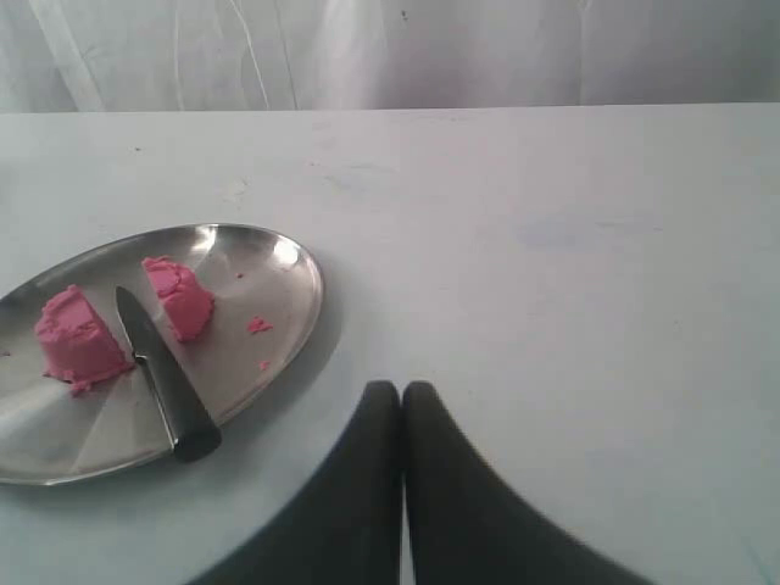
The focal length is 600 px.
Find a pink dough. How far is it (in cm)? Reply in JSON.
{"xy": [188, 304], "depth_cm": 43.5}
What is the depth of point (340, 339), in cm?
41.6
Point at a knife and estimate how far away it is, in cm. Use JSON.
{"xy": [193, 433], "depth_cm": 31.2}
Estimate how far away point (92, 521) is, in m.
0.318
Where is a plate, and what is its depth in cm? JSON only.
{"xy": [61, 438], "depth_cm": 37.1}
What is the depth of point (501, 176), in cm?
60.2
